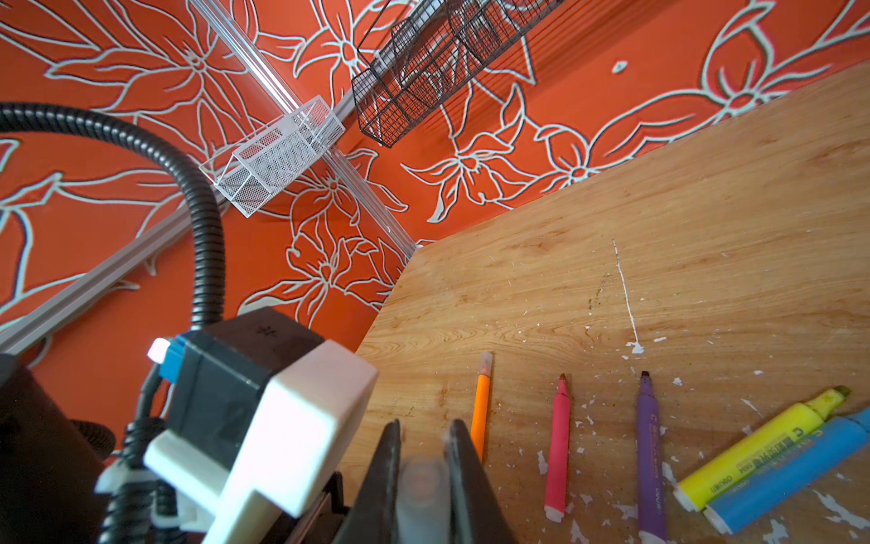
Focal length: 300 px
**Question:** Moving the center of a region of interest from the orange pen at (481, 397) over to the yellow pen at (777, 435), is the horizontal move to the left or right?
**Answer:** right

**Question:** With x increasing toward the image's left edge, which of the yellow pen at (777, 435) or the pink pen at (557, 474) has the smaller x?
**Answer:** the yellow pen

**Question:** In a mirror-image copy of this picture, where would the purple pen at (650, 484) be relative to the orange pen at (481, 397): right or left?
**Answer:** left

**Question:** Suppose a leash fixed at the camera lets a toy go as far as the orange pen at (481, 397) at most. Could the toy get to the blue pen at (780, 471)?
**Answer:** yes

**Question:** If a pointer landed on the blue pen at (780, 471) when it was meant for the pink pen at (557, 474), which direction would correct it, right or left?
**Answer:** left

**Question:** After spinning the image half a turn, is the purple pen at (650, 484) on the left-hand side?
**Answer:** yes

